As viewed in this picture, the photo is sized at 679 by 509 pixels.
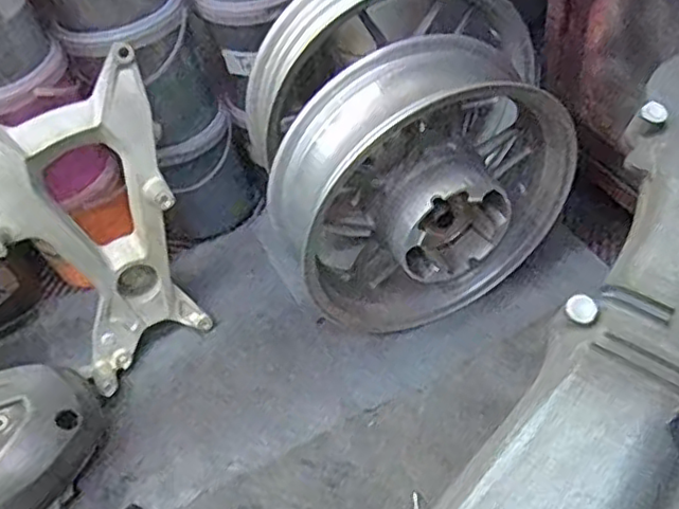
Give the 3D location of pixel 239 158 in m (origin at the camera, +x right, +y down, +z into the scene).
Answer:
(-0.151, -0.148, 1.046)

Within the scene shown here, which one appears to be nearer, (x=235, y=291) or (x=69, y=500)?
(x=69, y=500)

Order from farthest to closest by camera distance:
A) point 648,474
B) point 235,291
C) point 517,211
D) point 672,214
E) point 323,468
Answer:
point 235,291
point 517,211
point 323,468
point 672,214
point 648,474

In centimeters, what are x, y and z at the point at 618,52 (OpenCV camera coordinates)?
(32.8, -23.8, 76.6)

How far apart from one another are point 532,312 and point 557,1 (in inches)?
15.68

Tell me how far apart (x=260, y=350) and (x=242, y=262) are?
0.15 m

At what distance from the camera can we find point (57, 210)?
82.1 centimetres

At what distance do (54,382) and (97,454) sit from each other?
104mm

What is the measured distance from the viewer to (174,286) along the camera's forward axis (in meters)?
0.91

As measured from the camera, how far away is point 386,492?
75.5 cm

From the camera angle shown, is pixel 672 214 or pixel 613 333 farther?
pixel 672 214

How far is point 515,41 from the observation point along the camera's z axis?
0.85m

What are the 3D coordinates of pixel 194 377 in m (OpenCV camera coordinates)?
(-0.185, 0.158, 0.884)

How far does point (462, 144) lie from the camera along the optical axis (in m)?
0.74

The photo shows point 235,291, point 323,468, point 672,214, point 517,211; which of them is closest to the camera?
point 672,214

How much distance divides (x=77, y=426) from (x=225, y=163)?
41.4 centimetres

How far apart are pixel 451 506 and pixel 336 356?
65.4 cm

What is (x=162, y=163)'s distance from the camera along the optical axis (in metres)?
0.93

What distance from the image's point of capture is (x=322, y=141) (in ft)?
2.60

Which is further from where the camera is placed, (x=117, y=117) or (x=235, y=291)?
(x=235, y=291)

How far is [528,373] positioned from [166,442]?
445 millimetres

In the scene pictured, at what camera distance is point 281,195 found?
78.6 centimetres

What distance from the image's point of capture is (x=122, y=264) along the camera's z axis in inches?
34.30
